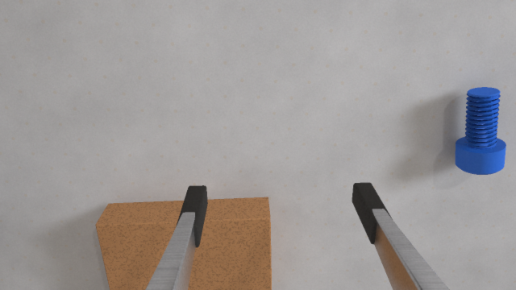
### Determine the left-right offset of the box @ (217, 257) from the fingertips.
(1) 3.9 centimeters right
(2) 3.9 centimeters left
(2) 3.9 centimeters left

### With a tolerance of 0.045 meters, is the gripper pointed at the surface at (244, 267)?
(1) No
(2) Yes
(1) No

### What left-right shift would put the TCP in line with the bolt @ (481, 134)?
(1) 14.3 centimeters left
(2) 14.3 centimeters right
(2) 14.3 centimeters right

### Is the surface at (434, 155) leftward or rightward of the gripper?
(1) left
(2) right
(2) right

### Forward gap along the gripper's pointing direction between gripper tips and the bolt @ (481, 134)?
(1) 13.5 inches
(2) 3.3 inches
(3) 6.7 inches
(2) 3.3 inches

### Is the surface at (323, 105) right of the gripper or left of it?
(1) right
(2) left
(1) right

